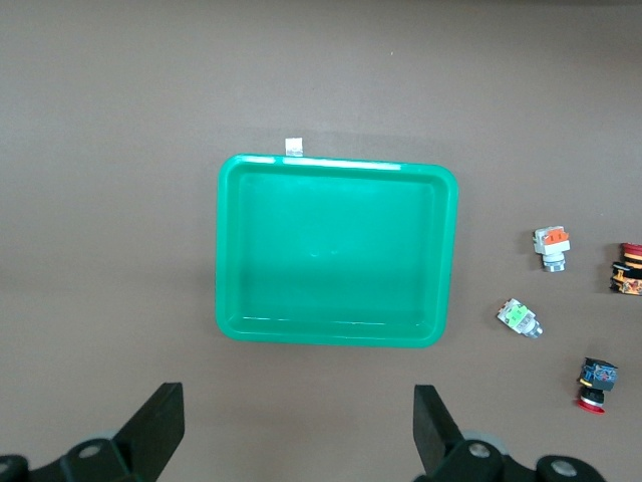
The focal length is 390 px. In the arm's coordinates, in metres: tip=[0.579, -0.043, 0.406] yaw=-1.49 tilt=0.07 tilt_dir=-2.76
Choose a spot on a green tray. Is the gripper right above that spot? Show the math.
Green tray: at (331, 251)
Where the gripper would land: (311, 244)
Error right in the image ~ 0.029 m
Error up in the image ~ -0.011 m
Image right, in the arm's axes = (cos(yaw), sin(yaw)) = (cos(-1.49), sin(-1.49)) = (0.081, -0.997)
Image up, in the arm's axes = (-sin(yaw), cos(yaw)) = (0.997, 0.081)
Move = error right * image right + error up * image up = 0.029 * (0.081, -0.997) + (-0.011) * (0.997, 0.081) = (-0.009, -0.030) m
Target = tip + move = (0.579, -0.043) + (-0.009, -0.030) = (0.570, -0.073) m
Distance to move = sqrt((-0.009)**2 + (-0.030)**2) = 0.031 m
Lined up (within 0.02 m)? 0.031 >= 0.02, so no
